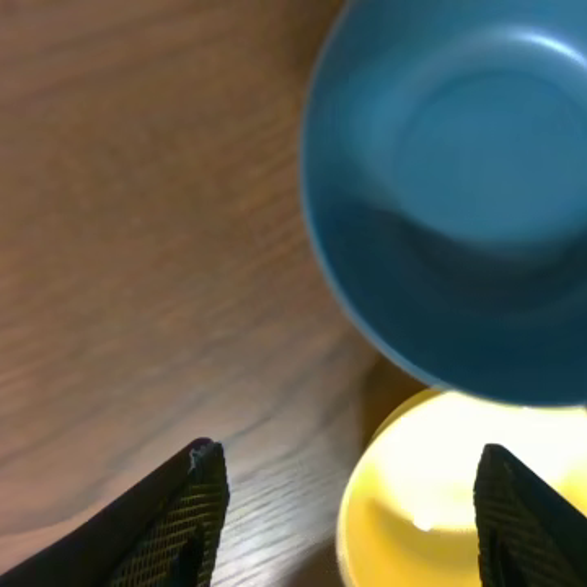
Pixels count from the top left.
What is the fingertip distance to the yellow cup? I need it in inches. Tell me briefly.
My estimate: 6.9 in.

From the hand camera, give the blue bowl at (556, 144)'s vertical offset from the gripper centerline. I need it in inches. Tell me briefly.
1.3 in up in the wrist view.

What is the lateral distance, with direction, from the gripper tips to the blue bowl? I need it in inches. Tell me briefly.
About 3.6 in right, I think.

How far ahead of the fingertips, along the gripper's axis, is the blue bowl? I need it in inches. Tell me briefly.
Estimated 6.5 in.

